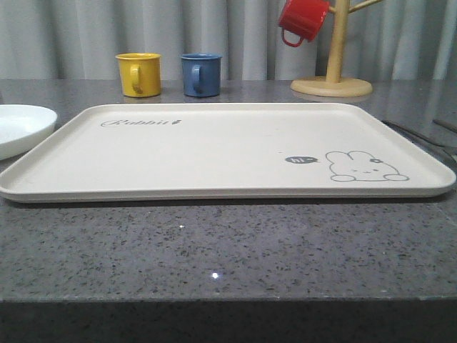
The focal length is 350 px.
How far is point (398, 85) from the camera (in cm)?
77.9
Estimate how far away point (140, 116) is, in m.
0.50
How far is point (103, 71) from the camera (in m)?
0.77
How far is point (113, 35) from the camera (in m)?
0.75
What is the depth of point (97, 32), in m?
0.74
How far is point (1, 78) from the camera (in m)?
0.78
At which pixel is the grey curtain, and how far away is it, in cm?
(41, 40), 74.9 cm
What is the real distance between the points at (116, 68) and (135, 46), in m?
0.09
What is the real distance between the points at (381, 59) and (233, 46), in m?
0.35
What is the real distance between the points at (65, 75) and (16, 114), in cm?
40.9
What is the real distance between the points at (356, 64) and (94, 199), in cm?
70.0
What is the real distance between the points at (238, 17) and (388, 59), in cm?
36.3
